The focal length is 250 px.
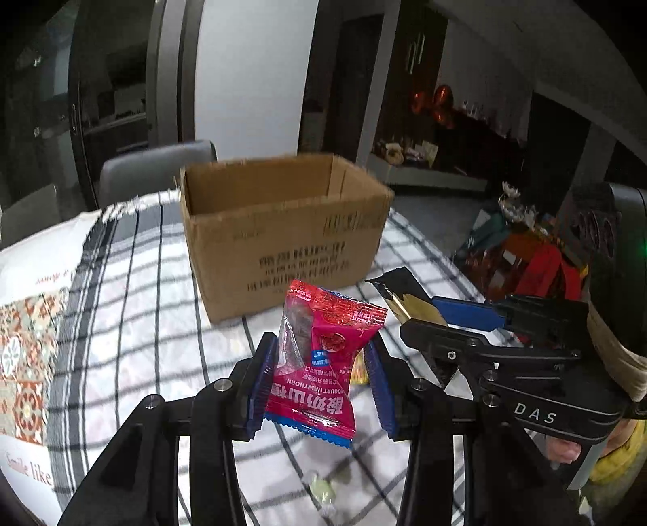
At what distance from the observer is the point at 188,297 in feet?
1.018

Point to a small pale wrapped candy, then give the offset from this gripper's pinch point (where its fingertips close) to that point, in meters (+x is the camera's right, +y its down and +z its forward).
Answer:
[323, 486], offset (0.003, 0.161, 0.039)

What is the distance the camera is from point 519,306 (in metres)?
0.129

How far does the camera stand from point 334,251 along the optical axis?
29.1 centimetres

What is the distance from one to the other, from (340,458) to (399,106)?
275.5 cm

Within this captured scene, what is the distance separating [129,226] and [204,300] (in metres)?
0.353

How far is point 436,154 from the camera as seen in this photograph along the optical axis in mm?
2285

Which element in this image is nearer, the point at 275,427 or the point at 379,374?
the point at 379,374

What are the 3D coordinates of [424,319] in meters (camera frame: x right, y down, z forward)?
(0.067, 0.029, 0.148)

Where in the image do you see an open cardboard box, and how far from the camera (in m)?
(282,231), 0.234 m

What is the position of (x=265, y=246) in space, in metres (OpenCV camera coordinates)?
(-0.053, -0.028, 0.238)

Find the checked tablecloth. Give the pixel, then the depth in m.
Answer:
[141,324], 0.263 m

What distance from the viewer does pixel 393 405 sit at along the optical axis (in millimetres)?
69

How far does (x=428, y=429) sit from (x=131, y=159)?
78.8 cm

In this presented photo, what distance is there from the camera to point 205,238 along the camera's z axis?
0.199 m

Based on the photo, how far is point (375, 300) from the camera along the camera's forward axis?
0.355 metres

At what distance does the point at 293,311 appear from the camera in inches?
4.72

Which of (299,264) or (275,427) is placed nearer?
(275,427)

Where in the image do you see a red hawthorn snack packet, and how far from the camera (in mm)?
(323,356), 104 mm

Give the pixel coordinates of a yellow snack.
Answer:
(358, 374)

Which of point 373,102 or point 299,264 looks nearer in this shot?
point 299,264

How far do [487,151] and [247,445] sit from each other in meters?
3.947
